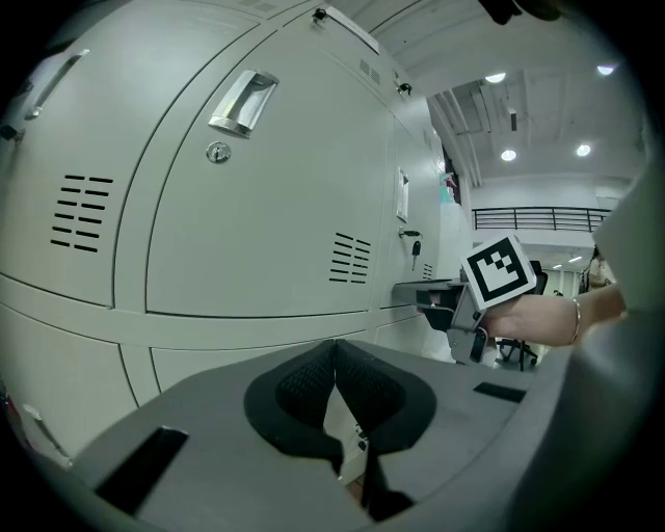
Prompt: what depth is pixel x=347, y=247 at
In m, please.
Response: roughly 0.200 metres

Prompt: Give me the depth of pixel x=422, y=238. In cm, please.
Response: roughly 34.7 centimetres

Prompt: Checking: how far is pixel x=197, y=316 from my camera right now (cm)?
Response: roughly 10.6 centimetres

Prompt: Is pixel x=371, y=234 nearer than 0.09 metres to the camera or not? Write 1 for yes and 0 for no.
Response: 0

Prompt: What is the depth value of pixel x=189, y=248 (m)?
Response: roughly 0.100 metres

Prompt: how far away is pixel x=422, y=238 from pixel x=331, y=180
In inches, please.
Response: roughly 11.0 inches

